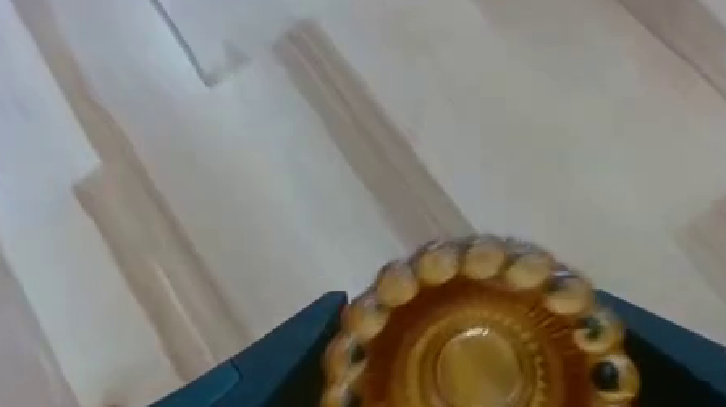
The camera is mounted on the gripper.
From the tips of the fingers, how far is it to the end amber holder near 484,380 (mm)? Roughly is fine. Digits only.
22
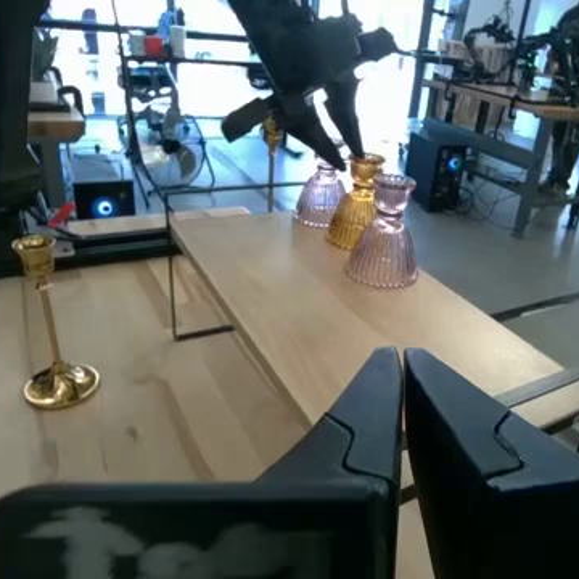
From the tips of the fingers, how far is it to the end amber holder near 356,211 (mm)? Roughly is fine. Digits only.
432
